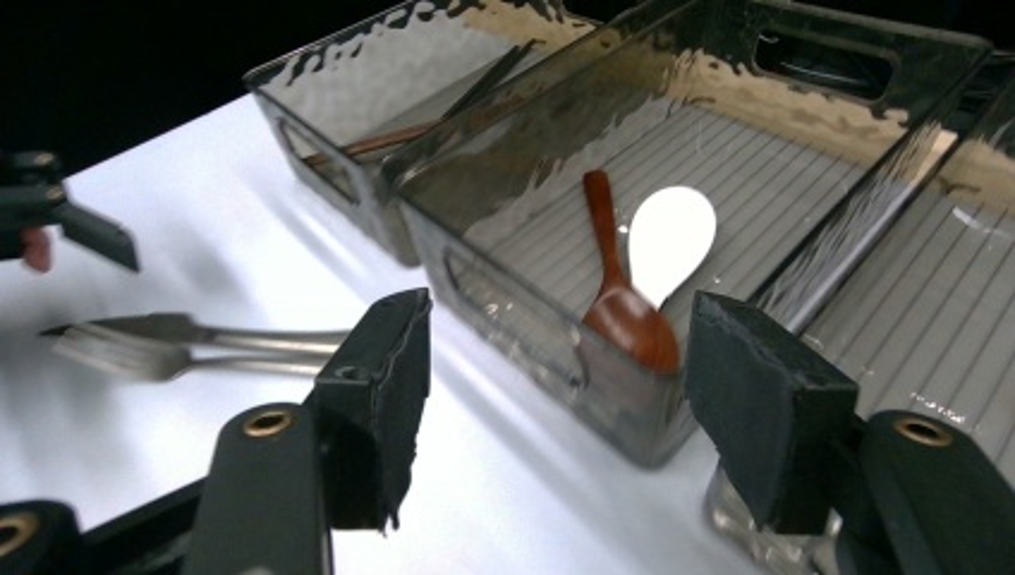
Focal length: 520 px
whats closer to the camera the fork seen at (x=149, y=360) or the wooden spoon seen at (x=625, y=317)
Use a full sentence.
Measured from the camera, the closer of the fork seen at (x=149, y=360) and the wooden spoon seen at (x=625, y=317) is the wooden spoon.

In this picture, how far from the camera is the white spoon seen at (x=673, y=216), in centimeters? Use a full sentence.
In camera coordinates, the white spoon seen at (x=673, y=216) has a depth of 27.6 cm.

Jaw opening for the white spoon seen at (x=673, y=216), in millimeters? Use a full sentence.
A grasp on the white spoon seen at (x=673, y=216) requires a jaw opening of about 57 mm.

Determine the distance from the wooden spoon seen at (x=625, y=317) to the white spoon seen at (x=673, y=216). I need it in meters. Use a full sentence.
Going straight from the wooden spoon seen at (x=625, y=317) to the white spoon seen at (x=673, y=216) covers 0.079 m.

